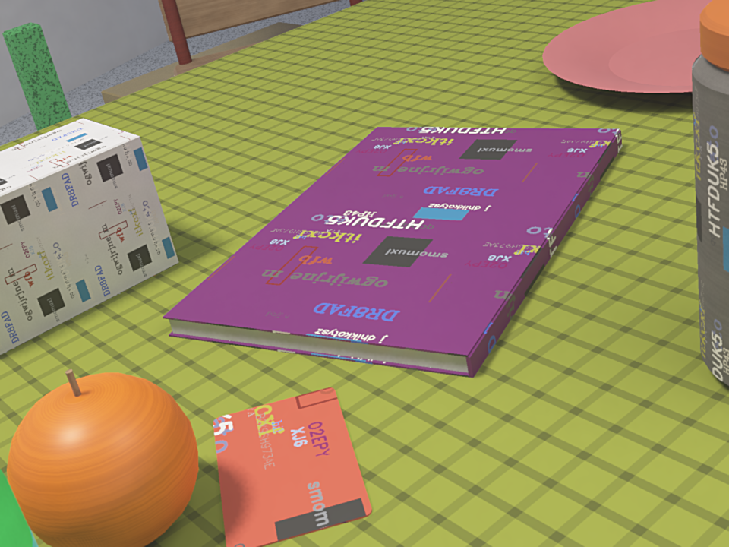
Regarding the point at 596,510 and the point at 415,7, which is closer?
the point at 596,510

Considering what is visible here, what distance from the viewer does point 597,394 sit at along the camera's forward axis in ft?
1.312

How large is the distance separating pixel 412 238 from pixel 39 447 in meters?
0.240

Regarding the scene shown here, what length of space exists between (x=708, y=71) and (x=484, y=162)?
10.22 inches

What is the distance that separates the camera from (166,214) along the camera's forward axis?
643 millimetres

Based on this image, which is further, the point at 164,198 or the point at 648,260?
the point at 164,198

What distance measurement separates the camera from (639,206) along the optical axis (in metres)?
0.533

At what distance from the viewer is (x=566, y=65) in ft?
2.324

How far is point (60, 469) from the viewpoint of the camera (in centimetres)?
33.5

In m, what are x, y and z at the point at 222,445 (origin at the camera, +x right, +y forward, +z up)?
(-0.059, 0.415, -0.071)

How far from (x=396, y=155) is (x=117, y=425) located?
0.329 m

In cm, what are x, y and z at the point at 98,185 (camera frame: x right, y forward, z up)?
(-14.1, 53.1, 4.6)

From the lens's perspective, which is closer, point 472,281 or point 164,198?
point 472,281

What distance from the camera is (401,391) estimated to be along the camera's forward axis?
16.79 inches

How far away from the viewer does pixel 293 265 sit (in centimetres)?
52.2

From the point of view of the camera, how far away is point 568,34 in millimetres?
763

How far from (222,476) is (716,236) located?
20.8 cm
